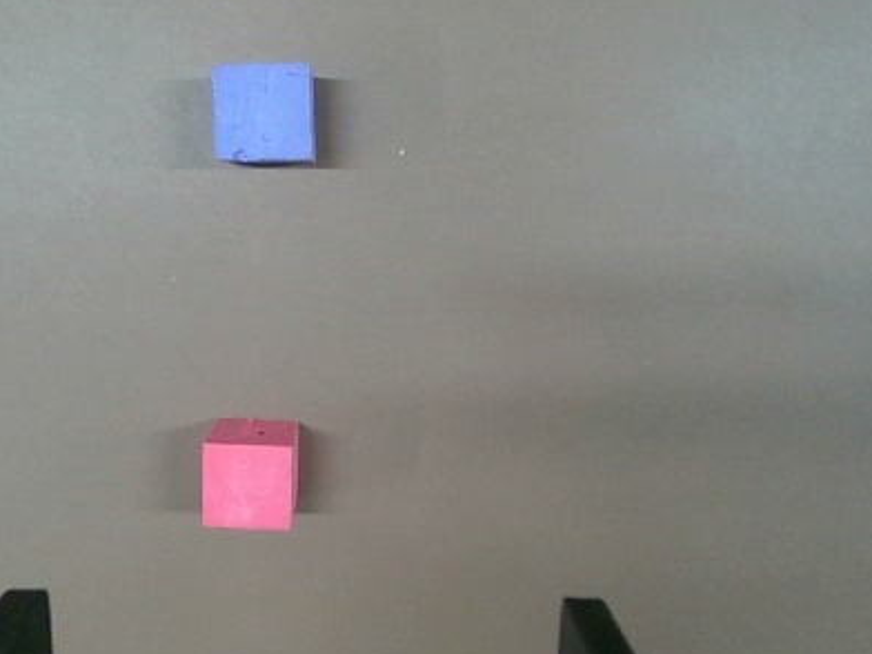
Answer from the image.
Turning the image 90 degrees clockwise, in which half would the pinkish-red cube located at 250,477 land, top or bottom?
top
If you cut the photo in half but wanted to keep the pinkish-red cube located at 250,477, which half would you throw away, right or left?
right
